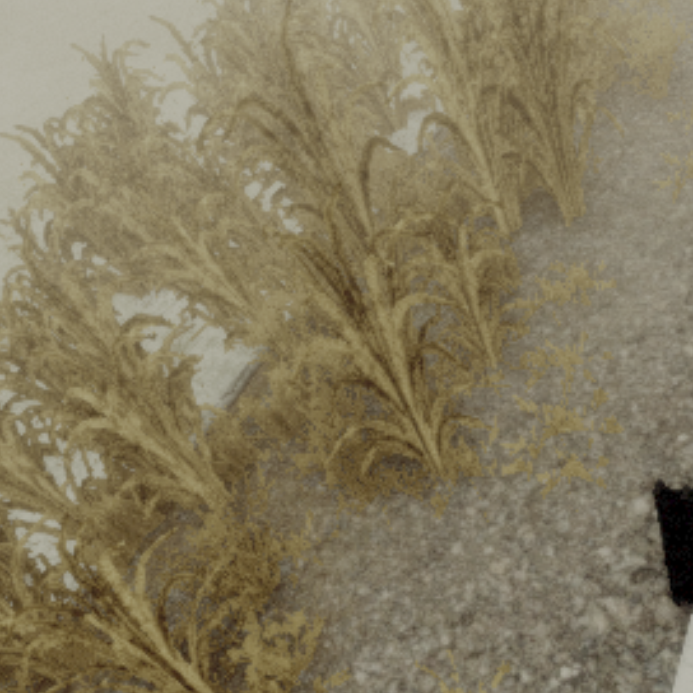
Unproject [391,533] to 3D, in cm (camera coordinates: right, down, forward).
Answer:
(28, 101, 448)

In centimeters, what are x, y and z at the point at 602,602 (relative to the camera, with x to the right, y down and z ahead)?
(122, 120, 372)

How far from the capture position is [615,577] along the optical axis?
378 cm

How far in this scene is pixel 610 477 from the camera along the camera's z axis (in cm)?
418

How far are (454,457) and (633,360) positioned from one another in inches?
49.1

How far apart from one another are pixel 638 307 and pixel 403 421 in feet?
5.92

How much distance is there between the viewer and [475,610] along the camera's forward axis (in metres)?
3.97

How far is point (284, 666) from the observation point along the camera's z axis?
378 centimetres

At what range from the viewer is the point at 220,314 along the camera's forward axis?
6770mm

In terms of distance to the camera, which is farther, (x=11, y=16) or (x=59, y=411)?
(x=11, y=16)

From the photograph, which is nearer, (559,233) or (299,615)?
(299,615)

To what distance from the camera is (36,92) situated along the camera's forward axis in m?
14.0

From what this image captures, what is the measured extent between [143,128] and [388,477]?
15.3 ft

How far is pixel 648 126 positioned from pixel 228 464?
422 centimetres

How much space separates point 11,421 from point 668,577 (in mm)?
4179

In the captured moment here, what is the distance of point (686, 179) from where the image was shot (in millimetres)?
5682

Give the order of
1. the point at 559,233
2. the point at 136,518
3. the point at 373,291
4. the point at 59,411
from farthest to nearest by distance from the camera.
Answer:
the point at 559,233 → the point at 136,518 → the point at 59,411 → the point at 373,291

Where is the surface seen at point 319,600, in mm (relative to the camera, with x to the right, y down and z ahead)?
(-101, 1317, 4364)

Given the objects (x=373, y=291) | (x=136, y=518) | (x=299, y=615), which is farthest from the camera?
(x=136, y=518)

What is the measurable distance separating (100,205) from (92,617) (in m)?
4.08

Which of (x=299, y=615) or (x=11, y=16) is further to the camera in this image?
(x=11, y=16)

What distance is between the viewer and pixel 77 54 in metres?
14.8

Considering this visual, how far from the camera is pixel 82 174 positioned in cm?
666
